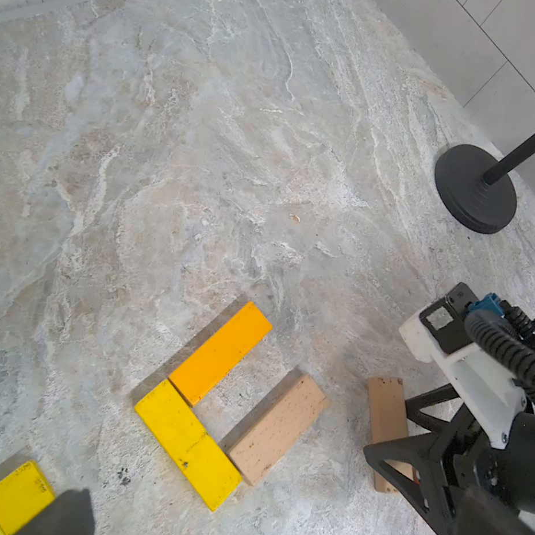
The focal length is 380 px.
How long is the yellow block at (162, 407)? I need it in millimetres. No need to be exact. approximately 89 mm
Along the viewing direction, how far away is the yellow block at (162, 407)? I need it in millimetres. No need to be exact. approximately 278 mm
